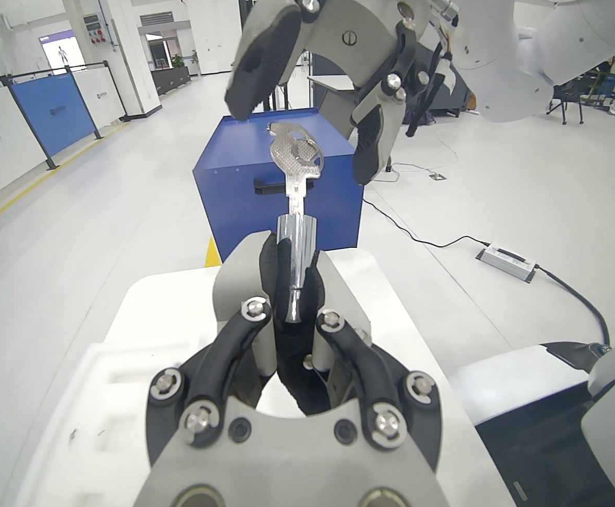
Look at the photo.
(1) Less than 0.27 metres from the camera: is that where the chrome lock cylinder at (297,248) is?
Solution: Yes.
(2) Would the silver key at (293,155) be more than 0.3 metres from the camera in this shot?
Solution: No.
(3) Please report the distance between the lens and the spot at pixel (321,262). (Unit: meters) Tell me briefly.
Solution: It's 0.12 metres away.
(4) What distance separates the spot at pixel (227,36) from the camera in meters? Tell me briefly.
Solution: It's 5.87 metres away.
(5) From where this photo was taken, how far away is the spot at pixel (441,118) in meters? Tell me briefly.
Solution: Roughly 4.39 metres.
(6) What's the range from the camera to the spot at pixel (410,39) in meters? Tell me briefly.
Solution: Its depth is about 0.13 metres.
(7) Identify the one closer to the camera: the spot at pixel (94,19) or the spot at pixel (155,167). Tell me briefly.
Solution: the spot at pixel (155,167)
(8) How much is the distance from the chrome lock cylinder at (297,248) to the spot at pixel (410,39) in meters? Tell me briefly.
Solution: About 0.13 metres.
